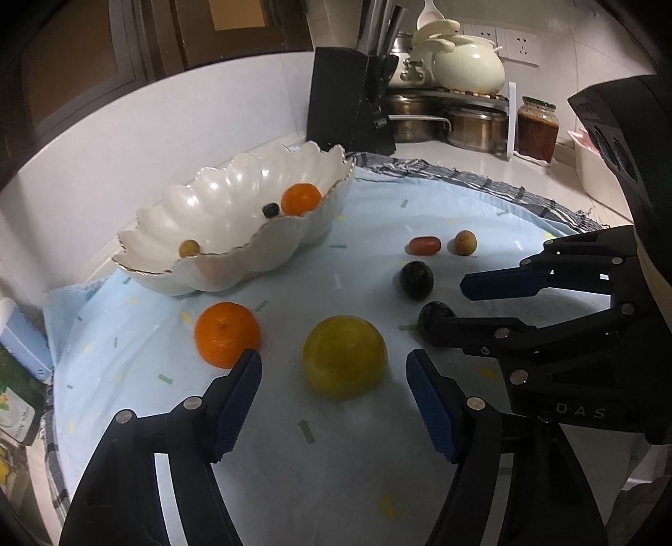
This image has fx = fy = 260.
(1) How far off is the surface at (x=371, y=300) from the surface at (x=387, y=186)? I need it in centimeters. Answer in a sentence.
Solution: The segment joining the surface at (x=387, y=186) and the surface at (x=371, y=300) has a length of 19.4 centimeters.
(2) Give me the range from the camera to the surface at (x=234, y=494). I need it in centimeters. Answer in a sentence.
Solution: Along the camera's viewing axis, the surface at (x=234, y=494) is 10.2 centimeters out.
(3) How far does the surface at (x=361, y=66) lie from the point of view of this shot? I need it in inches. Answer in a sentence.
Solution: The surface at (x=361, y=66) is at a depth of 11.4 inches.
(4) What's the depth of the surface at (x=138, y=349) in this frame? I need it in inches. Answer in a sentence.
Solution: The surface at (x=138, y=349) sits 7.3 inches from the camera.
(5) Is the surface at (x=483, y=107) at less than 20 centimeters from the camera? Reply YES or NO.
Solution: NO
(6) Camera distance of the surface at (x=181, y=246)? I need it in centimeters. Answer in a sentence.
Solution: Relative to the camera, the surface at (x=181, y=246) sits at a depth of 25.1 centimeters.
